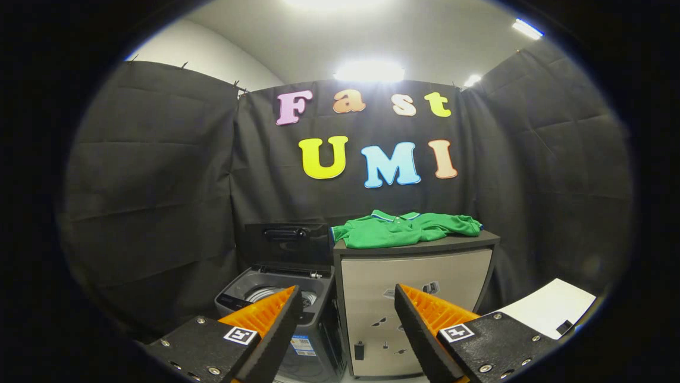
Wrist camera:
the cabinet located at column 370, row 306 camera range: 15.1 inches
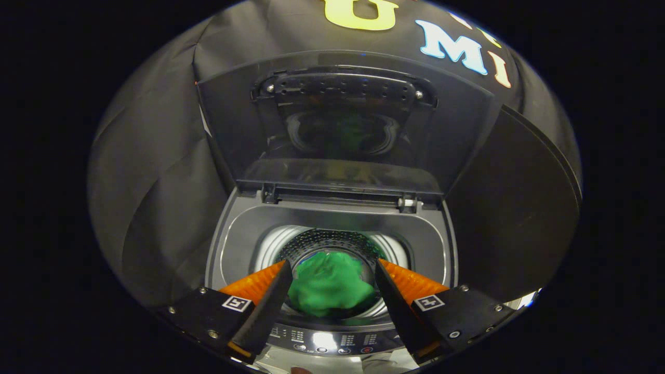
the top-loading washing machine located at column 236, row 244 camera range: 9.3 inches
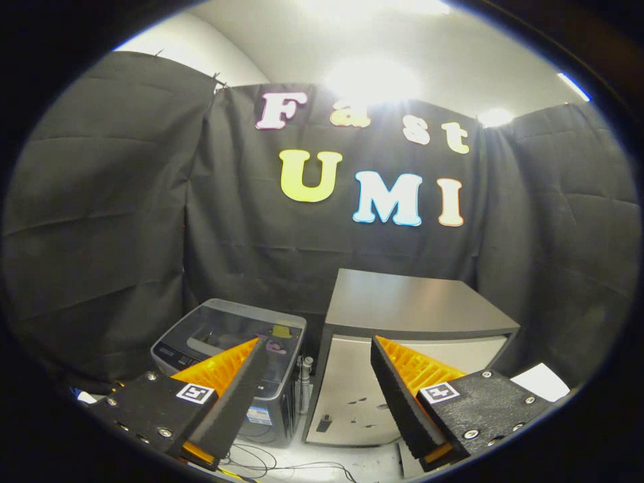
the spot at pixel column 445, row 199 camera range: 41.4 inches
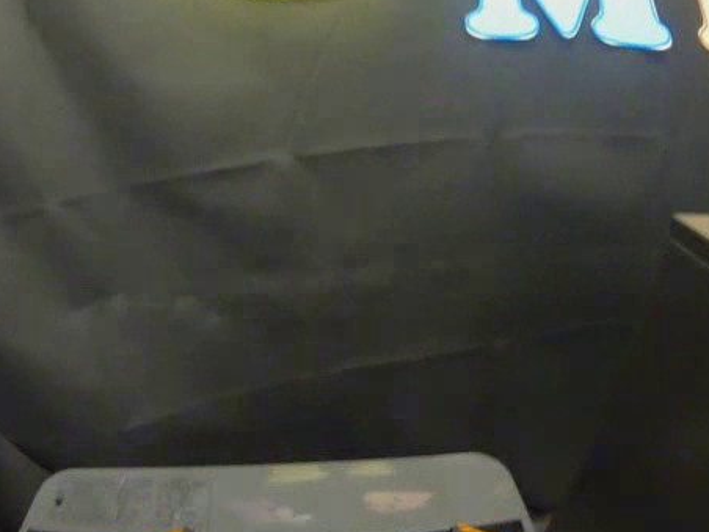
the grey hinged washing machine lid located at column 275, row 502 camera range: 12.1 inches
